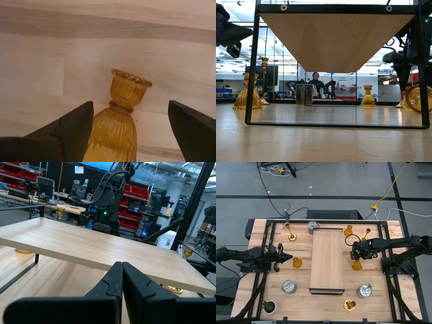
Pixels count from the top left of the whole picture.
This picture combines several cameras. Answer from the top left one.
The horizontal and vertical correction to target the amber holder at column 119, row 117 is 0.4 inches left and 0.9 inches down.
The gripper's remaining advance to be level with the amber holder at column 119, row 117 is 0.8 inches.
